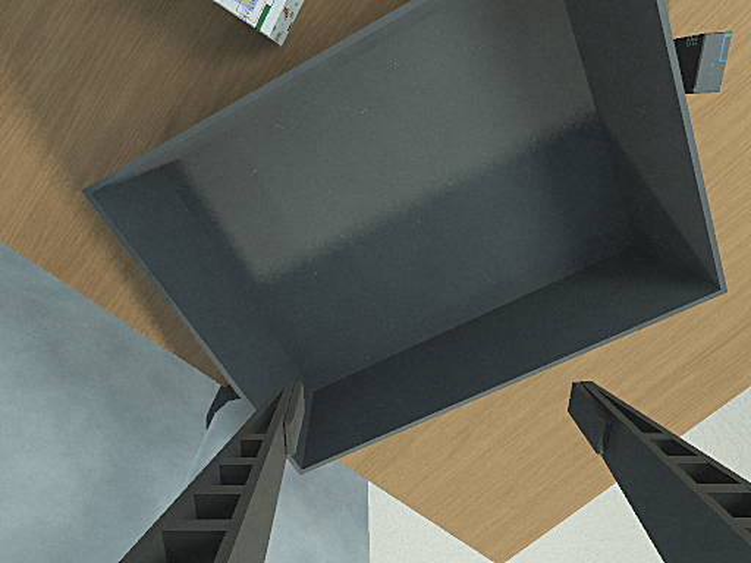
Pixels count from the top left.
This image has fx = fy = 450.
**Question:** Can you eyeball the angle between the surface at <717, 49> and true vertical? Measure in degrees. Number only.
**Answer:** 90

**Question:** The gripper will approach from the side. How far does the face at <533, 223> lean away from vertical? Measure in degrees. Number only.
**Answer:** 90

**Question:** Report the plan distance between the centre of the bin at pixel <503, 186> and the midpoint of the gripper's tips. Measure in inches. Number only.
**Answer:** 1.0

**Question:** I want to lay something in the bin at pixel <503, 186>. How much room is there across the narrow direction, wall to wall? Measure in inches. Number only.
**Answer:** 9.8

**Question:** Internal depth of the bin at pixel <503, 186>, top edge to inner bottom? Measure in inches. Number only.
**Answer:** 4.1

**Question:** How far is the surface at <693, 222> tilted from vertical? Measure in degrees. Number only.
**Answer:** 0

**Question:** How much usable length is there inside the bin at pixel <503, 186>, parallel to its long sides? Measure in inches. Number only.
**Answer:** 13.2

